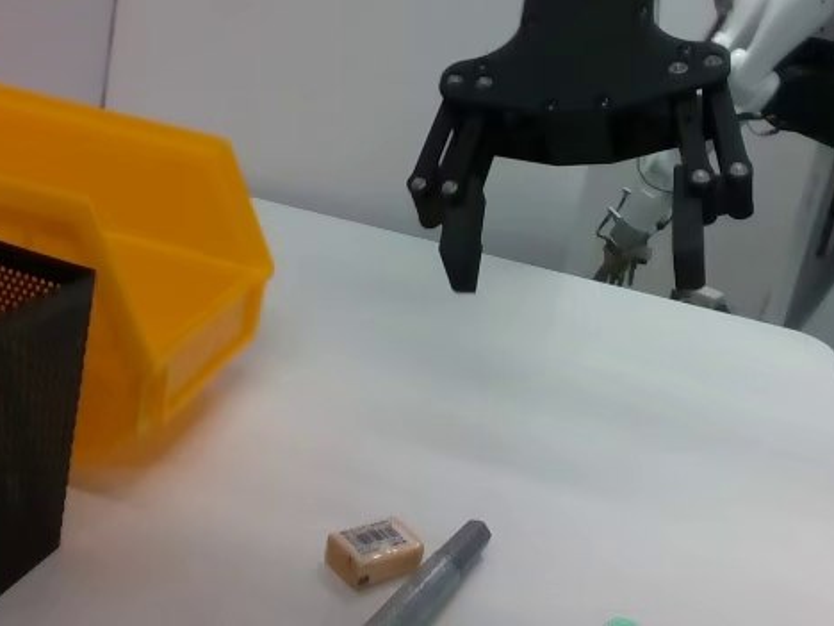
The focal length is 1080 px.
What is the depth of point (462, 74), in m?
0.418
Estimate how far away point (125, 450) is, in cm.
47.5
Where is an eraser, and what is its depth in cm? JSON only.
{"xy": [373, 553], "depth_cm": 41.2}
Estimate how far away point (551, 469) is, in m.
0.529
